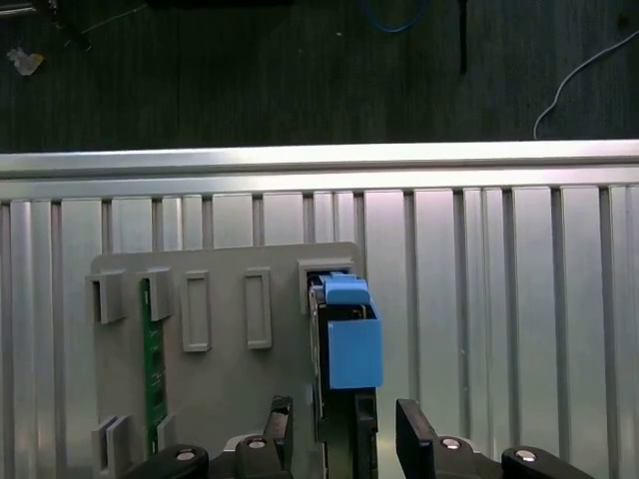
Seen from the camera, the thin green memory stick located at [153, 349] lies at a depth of 282 mm.
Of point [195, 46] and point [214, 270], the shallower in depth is point [214, 270].
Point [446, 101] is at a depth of 1139 mm.
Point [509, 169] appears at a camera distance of 315 mm.
